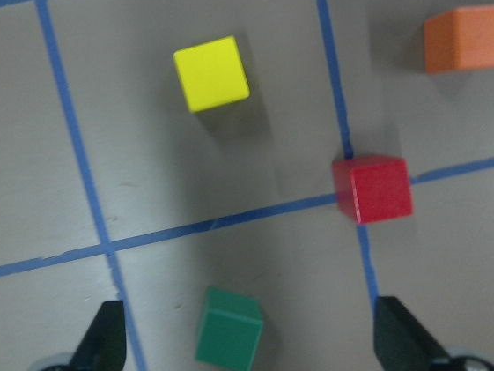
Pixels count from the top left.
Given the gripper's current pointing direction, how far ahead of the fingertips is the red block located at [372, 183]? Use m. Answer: 0.183 m.
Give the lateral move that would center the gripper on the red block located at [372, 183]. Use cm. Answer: Right by 11.7 cm.
